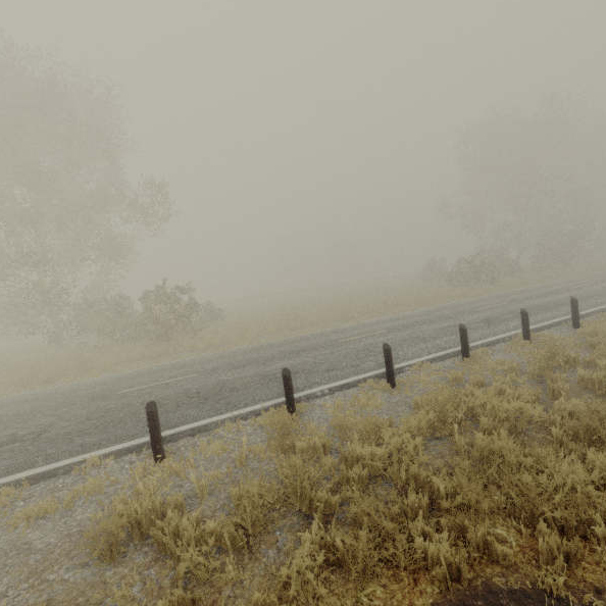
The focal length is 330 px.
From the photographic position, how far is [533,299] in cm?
1616

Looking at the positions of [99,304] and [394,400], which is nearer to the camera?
[394,400]

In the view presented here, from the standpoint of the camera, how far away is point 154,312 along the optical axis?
1703 centimetres

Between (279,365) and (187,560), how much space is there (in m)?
6.88

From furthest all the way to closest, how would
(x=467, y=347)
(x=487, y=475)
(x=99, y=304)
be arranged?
1. (x=99, y=304)
2. (x=467, y=347)
3. (x=487, y=475)

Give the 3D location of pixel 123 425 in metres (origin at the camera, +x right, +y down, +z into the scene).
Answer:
(-3.88, 2.66, 7.07)

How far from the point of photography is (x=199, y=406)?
7.65 meters

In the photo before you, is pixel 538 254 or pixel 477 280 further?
pixel 538 254

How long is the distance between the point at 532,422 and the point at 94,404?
32.0 ft

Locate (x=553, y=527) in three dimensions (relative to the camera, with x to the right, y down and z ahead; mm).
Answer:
(2623, 2360, 3502)

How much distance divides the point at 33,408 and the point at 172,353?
264 inches

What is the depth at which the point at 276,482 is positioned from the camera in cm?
480

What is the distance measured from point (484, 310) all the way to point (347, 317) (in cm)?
695

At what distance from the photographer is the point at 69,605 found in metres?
3.28

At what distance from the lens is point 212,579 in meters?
3.42

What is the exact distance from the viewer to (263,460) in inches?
213

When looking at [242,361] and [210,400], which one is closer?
[210,400]

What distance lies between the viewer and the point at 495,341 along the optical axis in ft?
33.7

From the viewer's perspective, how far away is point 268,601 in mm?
2990

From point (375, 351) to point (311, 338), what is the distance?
401 centimetres

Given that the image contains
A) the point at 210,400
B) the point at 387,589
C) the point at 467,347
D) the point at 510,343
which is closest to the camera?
the point at 387,589
